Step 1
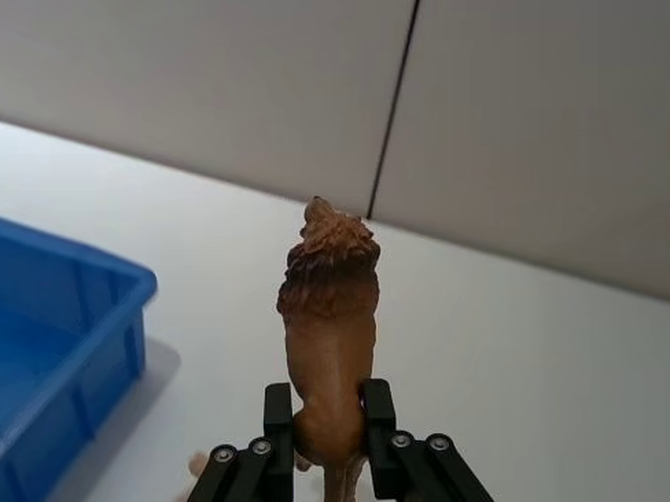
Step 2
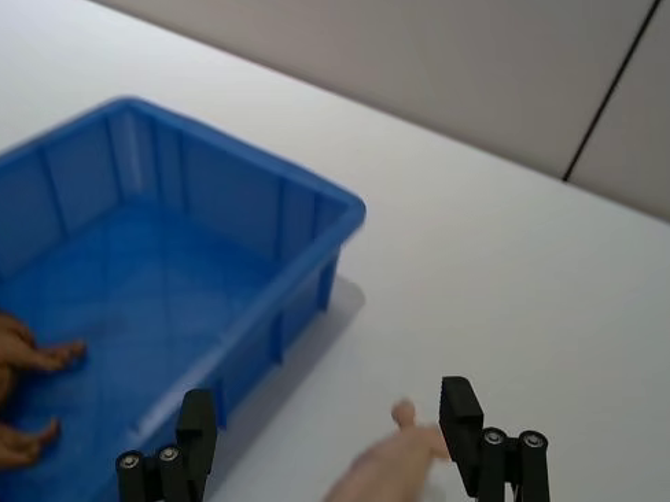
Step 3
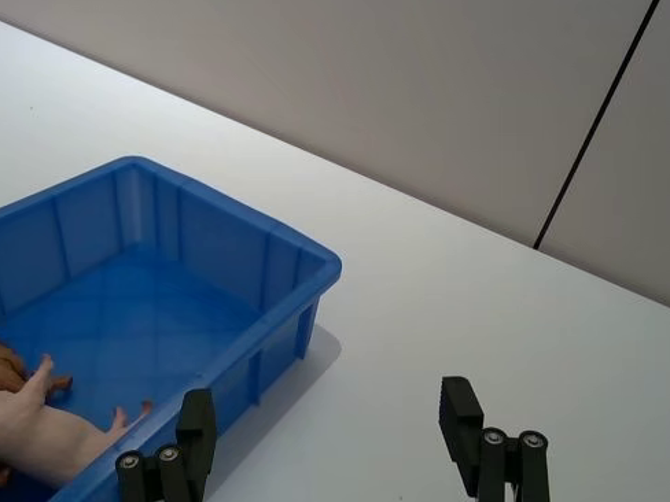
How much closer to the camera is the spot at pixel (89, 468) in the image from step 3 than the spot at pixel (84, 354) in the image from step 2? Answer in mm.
81 mm

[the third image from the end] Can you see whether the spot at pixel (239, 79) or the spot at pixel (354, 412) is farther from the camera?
the spot at pixel (239, 79)

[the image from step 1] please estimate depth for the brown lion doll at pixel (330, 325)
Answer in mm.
164 mm

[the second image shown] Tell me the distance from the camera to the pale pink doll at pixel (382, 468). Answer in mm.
206 mm

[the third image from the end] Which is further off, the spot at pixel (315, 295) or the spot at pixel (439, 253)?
the spot at pixel (439, 253)

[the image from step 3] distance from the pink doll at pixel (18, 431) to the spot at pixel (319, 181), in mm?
352 mm

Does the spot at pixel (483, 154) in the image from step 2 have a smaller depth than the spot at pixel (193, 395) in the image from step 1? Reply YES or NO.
NO

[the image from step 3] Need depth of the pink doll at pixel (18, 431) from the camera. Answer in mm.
225 mm

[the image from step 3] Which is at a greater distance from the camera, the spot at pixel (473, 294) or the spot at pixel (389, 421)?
the spot at pixel (473, 294)

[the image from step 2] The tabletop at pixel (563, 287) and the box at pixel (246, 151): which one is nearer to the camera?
the box

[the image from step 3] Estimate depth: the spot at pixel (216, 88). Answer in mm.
612 mm

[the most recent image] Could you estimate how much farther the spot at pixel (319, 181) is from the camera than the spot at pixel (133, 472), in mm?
384 mm

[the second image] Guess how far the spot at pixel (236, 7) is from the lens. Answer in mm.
539 mm

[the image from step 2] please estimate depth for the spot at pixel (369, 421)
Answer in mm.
273 mm

